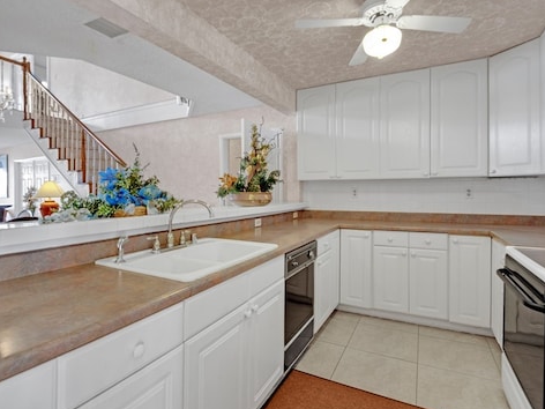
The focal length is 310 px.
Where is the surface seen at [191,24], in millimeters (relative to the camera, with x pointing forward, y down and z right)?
(1975, -1177, -538)

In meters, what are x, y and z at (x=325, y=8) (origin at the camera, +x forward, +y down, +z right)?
(2.01, -1.27, 0.33)

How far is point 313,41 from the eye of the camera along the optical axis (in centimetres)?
245

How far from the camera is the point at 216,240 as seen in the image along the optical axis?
6.68 feet

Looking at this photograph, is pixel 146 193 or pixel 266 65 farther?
pixel 266 65

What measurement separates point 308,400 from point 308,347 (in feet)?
2.00

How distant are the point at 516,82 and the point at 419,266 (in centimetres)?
173

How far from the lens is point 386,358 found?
2341 millimetres

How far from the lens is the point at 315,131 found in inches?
140

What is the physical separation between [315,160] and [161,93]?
3.36 metres

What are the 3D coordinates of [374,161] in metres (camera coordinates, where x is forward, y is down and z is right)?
(3.29, -0.46, 1.05)

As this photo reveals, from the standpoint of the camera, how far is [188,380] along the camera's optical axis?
112 centimetres

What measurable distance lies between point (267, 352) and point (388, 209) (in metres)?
2.36

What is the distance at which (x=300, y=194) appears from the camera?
12.7ft

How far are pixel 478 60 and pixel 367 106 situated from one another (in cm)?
99

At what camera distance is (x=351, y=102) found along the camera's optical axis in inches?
133

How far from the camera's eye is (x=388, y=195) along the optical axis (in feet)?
11.6

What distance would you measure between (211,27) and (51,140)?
4.41 m

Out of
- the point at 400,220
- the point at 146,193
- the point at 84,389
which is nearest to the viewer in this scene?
the point at 84,389

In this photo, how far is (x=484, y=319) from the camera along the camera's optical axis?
265cm

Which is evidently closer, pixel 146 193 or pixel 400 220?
pixel 146 193

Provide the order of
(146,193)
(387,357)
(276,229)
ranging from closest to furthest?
(146,193) < (387,357) < (276,229)
